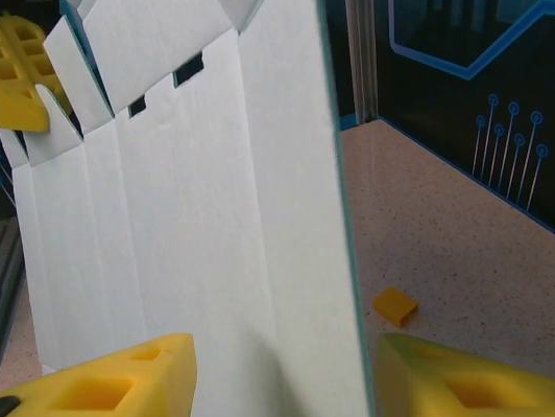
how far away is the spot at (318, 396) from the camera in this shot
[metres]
0.090 metres

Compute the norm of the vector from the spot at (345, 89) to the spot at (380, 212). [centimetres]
38.9 centimetres

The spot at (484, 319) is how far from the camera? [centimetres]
43.6 centimetres

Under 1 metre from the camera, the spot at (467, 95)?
Yep

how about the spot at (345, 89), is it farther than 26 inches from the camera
Yep

